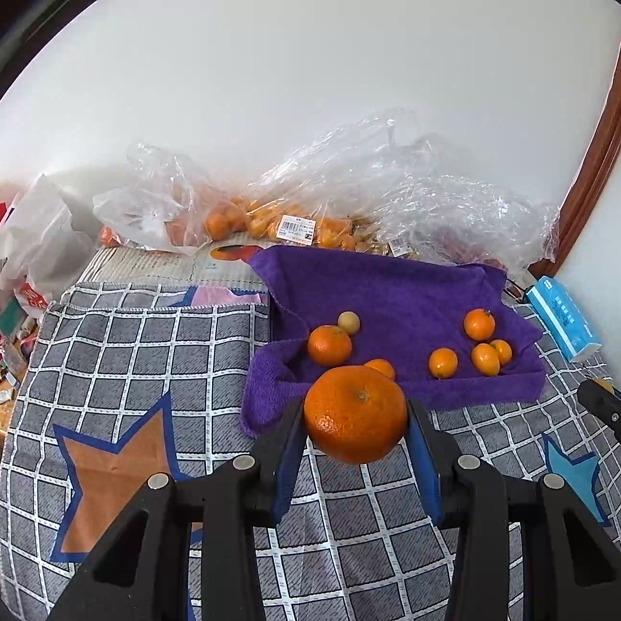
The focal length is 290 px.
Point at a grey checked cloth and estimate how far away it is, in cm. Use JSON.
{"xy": [356, 548], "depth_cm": 16.8}
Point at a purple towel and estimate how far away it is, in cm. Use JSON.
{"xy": [412, 307], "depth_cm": 37.8}
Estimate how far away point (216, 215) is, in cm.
37.3
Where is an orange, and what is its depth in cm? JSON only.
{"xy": [356, 412], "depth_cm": 9.9}
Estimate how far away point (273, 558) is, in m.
0.15
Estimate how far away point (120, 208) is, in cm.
22.5
